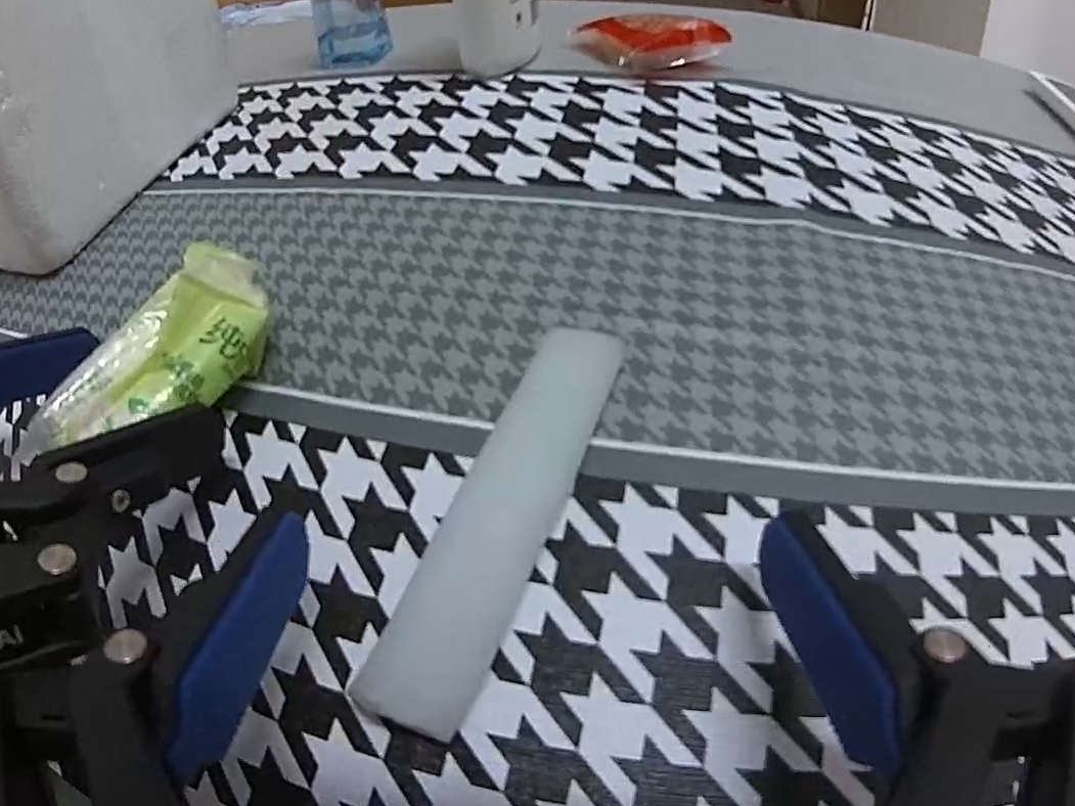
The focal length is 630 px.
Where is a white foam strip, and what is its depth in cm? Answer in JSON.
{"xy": [420, 678], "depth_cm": 10.5}
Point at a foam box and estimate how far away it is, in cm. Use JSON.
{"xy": [46, 64], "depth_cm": 19.2}
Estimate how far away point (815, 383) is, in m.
0.162
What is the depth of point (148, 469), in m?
0.115
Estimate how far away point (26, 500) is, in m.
0.086
